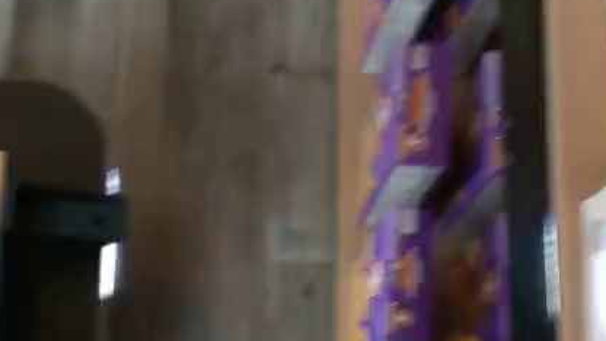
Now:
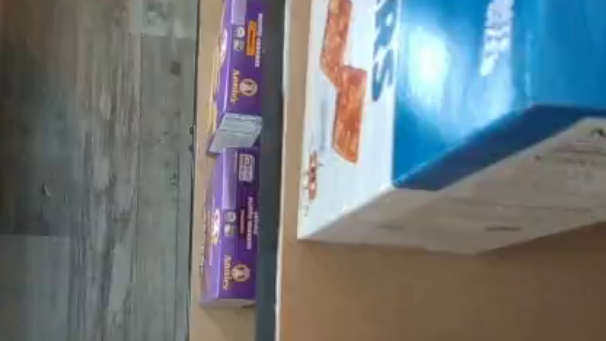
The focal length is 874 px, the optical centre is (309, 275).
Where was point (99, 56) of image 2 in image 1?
[236, 285]
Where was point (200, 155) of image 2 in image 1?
out of view
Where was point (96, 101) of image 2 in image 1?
[234, 327]
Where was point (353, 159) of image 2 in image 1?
out of view
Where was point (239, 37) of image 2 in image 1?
[390, 273]
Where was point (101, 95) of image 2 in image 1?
[238, 321]
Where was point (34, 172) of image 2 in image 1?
out of view
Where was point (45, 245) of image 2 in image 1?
out of view
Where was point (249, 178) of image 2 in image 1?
out of view
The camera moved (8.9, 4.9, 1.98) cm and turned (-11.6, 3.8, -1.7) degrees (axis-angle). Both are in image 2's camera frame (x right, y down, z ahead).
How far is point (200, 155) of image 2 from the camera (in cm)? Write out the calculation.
Match in image 1: out of view, so can't triangulate
Depth ~ 100.4 cm
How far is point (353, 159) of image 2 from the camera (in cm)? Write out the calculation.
Match in image 1: out of view, so can't triangulate
Depth ~ 25.5 cm
